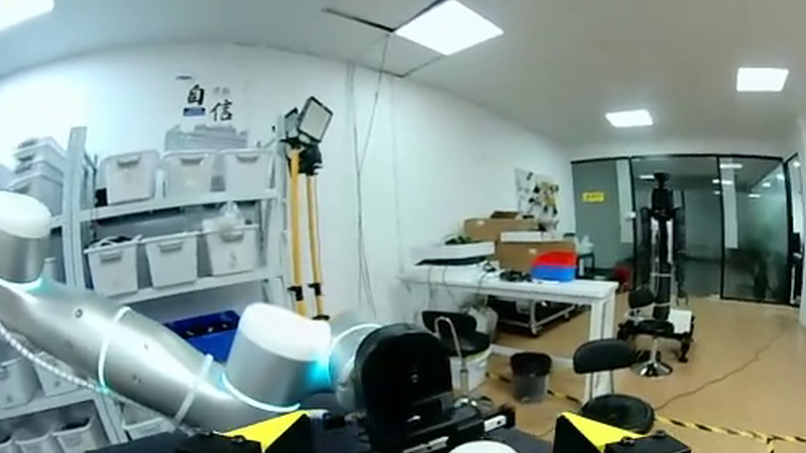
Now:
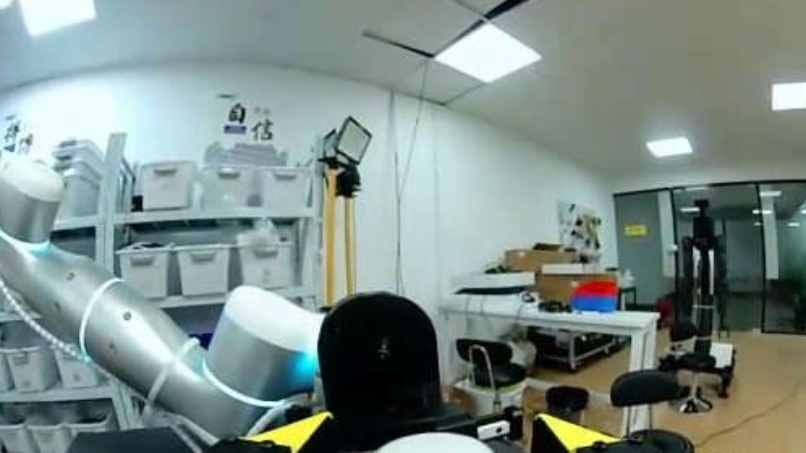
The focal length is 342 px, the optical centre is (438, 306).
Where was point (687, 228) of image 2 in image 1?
[645, 198]
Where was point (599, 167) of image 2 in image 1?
[558, 136]
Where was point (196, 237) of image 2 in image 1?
[161, 225]
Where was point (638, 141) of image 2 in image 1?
[598, 113]
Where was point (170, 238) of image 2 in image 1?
[136, 229]
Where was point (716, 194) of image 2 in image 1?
[676, 165]
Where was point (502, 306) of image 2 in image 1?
[464, 276]
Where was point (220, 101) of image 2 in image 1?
[179, 83]
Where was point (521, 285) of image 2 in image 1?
[482, 255]
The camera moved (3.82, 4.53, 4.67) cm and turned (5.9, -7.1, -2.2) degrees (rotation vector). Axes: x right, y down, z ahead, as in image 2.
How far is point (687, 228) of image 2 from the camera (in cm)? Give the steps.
In image 1: (645, 198)
Lens distortion: too large to triangulate
Depth by eye ≈ 369.3 cm
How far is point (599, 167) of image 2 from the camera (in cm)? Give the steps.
In image 1: (558, 136)
Lens distortion: too large to triangulate
Depth by eye ≈ 401.1 cm
